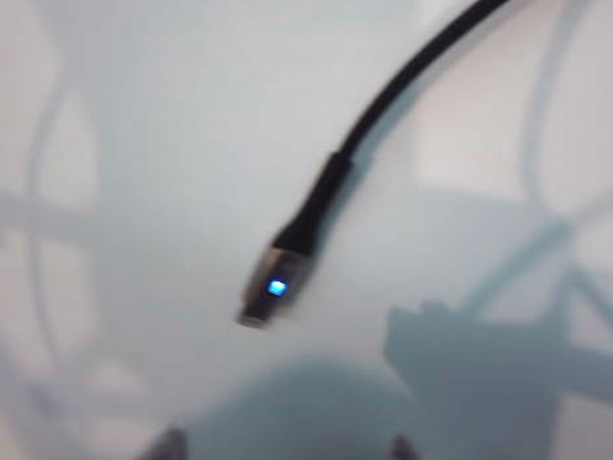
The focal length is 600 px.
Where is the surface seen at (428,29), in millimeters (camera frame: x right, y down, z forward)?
(24, -40, 117)

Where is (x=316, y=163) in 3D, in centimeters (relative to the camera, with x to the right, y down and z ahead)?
(0.2, -1.5, 13.6)

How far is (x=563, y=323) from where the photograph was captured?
121 mm

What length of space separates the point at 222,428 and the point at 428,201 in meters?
0.088

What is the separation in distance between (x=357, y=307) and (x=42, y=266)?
0.098 metres

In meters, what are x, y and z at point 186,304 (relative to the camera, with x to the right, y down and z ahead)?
(-0.032, 0.020, 0.163)

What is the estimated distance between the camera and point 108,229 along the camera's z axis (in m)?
0.167

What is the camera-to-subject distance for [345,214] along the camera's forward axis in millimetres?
136

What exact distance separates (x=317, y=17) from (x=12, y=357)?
14.6 centimetres

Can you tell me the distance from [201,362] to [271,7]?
9.4 cm

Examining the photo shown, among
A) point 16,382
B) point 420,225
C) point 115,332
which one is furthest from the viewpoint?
point 16,382

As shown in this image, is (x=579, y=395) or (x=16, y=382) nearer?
(x=579, y=395)

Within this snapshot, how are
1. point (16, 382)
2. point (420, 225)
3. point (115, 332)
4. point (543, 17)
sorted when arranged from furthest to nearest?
point (16, 382) → point (115, 332) → point (420, 225) → point (543, 17)

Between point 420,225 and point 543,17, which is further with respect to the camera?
point 420,225

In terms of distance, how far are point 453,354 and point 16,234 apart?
0.428 ft

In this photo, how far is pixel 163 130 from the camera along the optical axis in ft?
0.496

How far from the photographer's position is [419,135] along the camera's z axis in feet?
0.406

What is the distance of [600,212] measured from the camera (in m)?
0.113

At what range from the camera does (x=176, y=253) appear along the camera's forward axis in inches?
6.29

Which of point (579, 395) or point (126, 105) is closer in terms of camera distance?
point (579, 395)

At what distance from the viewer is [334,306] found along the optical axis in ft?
0.465

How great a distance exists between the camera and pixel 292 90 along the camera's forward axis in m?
0.134

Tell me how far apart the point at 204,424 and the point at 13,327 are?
70mm
